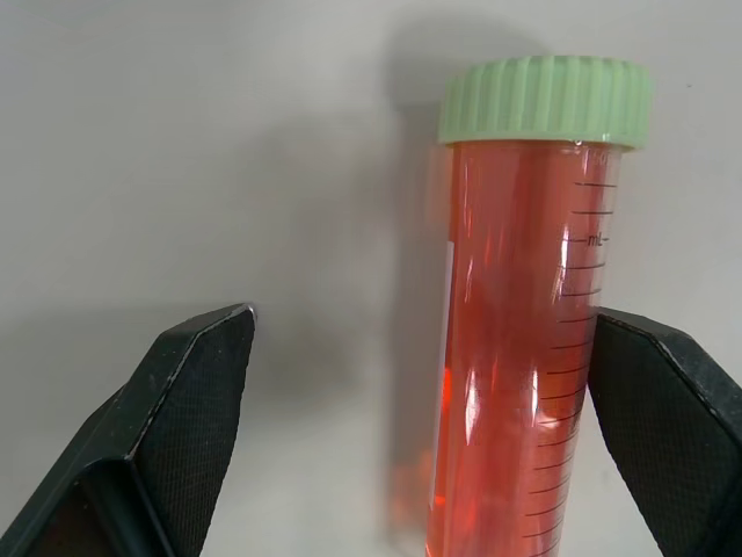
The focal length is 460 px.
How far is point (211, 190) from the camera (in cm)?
9.9
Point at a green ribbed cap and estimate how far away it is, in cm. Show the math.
Pixel: (535, 98)
Opposite edges: (446, 98), (650, 102)
Apparent span = √((650 − 446)² + (102 − 98)²) = 204 px
Actual span ≈ 3.4 cm
Depth = focal length × actual span ÷ apparent span = 460 × 3.4 ÷ 204 = 7.7 cm
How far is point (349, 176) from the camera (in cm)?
9.8
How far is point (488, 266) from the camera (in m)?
0.081
